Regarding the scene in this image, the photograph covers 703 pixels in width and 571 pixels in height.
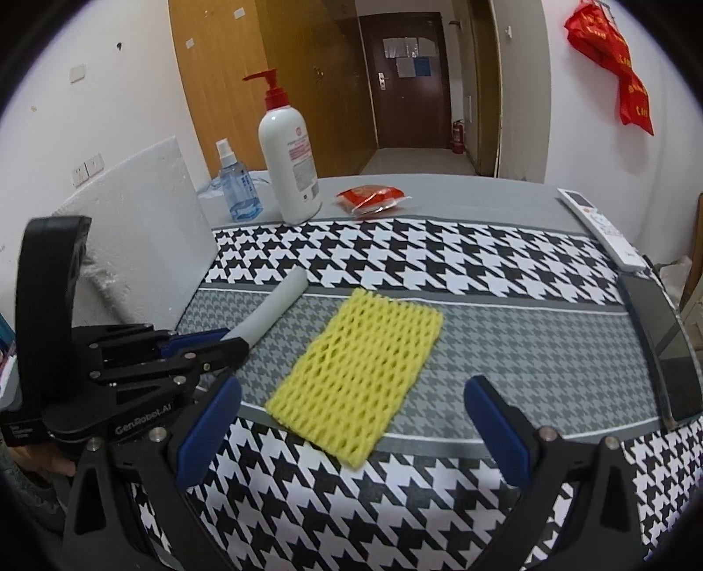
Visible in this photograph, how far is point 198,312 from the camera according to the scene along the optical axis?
0.769 ft

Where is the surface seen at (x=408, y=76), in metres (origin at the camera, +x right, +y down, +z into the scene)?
(0.723, -2.844, 2.509)

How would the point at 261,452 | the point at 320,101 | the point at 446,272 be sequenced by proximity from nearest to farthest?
1. the point at 261,452
2. the point at 446,272
3. the point at 320,101

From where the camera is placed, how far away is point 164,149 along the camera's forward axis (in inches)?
7.45

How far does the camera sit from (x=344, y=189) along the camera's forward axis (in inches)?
15.31

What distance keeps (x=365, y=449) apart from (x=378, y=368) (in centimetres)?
5.1

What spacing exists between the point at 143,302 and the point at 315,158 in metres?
1.674

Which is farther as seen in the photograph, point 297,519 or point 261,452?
point 261,452

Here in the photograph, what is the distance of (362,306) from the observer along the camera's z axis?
196mm

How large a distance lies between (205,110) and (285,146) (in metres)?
1.458

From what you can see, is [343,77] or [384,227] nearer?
[384,227]

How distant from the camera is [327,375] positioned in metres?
0.160

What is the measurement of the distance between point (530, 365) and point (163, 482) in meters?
0.195

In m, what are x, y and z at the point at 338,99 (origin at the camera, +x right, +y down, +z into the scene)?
(-0.116, -1.700, 1.824)

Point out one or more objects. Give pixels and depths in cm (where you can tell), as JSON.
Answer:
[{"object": "red packet", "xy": [371, 197], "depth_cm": 29.7}, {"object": "phone", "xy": [659, 342]}, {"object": "small blue spray bottle", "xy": [237, 189], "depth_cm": 34.0}, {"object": "remote", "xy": [602, 228]}, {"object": "pump bottle", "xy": [290, 163], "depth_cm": 27.1}]

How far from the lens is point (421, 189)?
351 millimetres

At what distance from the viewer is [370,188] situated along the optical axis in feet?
1.027

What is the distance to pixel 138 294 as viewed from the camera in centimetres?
17.3
